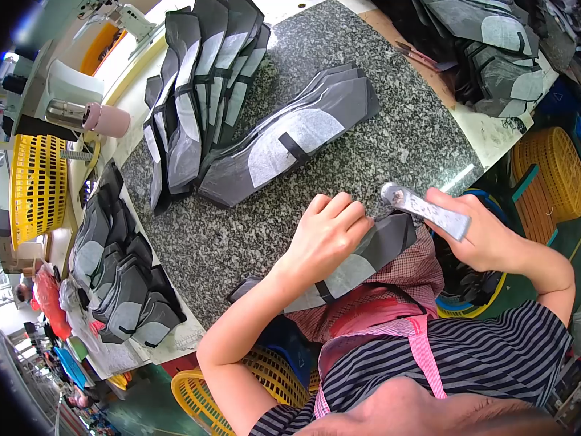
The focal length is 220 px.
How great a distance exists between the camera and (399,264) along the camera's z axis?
412 millimetres

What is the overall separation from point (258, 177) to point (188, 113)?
0.144 metres

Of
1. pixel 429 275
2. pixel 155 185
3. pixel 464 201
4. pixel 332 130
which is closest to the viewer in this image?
pixel 464 201

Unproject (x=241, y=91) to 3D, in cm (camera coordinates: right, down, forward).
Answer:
(-8.5, -20.6, 31.7)

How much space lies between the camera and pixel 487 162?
273 mm

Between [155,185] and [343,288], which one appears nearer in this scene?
[343,288]

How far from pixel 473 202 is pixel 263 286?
0.900ft

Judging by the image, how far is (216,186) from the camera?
1.071 feet

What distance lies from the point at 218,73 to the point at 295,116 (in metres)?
0.131

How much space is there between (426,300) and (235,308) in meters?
0.408

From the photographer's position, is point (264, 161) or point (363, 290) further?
point (363, 290)

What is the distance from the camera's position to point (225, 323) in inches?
11.15

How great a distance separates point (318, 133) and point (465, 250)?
229 mm

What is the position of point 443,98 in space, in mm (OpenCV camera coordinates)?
(260, -208, 276)

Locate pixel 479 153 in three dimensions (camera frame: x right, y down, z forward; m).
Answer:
(0.329, -0.114, 0.275)

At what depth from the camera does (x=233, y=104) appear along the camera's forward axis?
0.327 m

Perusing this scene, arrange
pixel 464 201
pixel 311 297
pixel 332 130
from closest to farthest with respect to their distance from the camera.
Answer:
1. pixel 464 201
2. pixel 332 130
3. pixel 311 297

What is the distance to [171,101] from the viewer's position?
0.999ft

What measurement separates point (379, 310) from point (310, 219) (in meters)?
0.277

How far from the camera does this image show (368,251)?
31.1cm

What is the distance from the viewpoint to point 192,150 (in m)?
0.311

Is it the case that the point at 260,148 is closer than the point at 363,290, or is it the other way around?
the point at 260,148

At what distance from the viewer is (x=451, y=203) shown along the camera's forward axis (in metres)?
0.187
